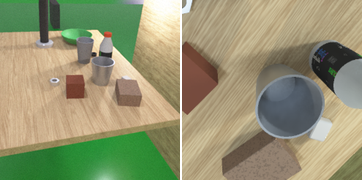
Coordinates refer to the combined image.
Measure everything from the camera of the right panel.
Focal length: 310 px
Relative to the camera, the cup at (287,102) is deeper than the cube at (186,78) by 0.089 m.
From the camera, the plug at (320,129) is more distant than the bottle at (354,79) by 0.150 m.
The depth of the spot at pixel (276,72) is 0.404 m.
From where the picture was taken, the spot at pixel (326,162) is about 0.550 m away.
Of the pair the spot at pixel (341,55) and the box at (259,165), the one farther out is the box at (259,165).
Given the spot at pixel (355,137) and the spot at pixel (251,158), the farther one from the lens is the spot at pixel (355,137).
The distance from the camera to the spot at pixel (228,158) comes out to 0.496 m.
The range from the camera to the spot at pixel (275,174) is 0.482 m.
